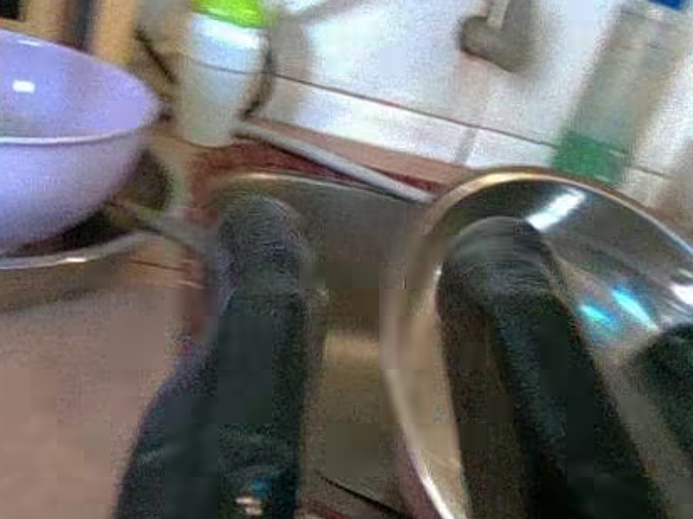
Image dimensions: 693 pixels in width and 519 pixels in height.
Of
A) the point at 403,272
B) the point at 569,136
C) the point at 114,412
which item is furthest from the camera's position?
the point at 569,136

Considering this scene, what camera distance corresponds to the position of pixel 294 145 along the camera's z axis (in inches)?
18.63

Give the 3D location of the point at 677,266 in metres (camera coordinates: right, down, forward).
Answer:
(0.100, 0.002, 0.207)

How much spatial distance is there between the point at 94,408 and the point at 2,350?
39 mm

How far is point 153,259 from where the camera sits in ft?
0.95

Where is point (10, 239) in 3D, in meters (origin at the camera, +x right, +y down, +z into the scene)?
(-0.113, -0.007, 0.224)

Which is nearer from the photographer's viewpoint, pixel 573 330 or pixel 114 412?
pixel 573 330

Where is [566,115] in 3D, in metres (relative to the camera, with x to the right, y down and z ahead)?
(0.190, -0.126, 0.587)

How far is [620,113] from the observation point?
1.772ft

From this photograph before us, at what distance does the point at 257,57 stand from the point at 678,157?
40.0cm

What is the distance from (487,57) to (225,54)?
235mm

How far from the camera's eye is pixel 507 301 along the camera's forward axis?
0.08m

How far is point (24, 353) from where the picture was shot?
21.7cm

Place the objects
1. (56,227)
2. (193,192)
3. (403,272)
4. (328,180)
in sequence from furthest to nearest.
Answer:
(328,180) > (193,192) > (56,227) > (403,272)

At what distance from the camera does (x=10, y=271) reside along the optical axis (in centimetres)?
20.3

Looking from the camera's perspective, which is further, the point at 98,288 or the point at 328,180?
the point at 328,180

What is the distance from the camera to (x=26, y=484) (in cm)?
17.5

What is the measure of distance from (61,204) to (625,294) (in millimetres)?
182

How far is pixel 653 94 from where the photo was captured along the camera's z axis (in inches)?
21.27

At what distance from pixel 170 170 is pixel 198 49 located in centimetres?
12.9

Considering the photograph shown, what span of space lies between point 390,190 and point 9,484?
1.155 ft

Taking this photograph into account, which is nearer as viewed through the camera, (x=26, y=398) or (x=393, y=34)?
(x=26, y=398)

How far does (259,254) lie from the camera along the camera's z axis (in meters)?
0.09
